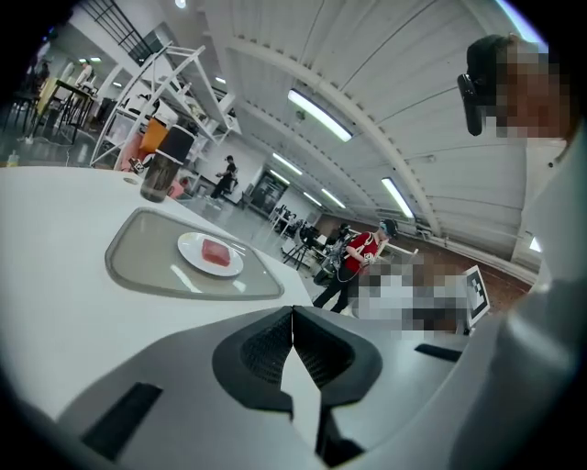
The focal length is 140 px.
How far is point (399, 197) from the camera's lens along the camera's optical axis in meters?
2.350

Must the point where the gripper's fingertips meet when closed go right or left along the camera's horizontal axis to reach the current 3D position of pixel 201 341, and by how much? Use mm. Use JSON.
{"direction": "left", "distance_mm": 50}

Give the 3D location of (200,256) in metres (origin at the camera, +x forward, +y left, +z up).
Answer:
(0.261, 0.196, -0.043)

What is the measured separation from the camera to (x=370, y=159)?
2.463 m

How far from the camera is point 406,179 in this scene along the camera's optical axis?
2.008 meters

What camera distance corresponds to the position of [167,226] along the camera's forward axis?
10.34 inches

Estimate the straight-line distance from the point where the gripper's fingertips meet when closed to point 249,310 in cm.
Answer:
16.4

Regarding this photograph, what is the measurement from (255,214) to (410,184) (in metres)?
4.384

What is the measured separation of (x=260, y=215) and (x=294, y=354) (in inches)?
187.50

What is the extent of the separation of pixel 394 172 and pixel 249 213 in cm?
429.6

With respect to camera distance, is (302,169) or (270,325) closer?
(270,325)

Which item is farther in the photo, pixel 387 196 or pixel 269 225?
pixel 269 225

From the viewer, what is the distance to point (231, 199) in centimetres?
473.1

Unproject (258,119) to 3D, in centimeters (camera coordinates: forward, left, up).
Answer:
(321.4, 99.3, 332.7)

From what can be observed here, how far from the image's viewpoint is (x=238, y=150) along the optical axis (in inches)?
171.38

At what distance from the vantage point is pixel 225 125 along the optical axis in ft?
7.665

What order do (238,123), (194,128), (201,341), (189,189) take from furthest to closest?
(238,123) → (189,189) → (194,128) → (201,341)

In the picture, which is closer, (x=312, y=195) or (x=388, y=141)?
(x=388, y=141)

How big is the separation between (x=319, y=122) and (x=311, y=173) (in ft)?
6.873

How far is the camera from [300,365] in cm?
16.8

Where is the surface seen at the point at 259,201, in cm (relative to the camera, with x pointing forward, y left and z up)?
(463.9, 117.1, 120.4)

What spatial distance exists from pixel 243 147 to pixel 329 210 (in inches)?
153.19

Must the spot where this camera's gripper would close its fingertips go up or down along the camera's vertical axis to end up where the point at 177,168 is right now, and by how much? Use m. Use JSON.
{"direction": "up", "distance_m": 0.255}

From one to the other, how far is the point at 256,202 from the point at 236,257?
459.7cm

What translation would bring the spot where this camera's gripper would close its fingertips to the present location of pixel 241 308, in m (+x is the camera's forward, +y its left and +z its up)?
(0.108, 0.097, -0.073)

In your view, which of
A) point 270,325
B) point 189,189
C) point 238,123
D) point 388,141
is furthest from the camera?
point 238,123

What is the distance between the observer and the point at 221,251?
11.53 inches
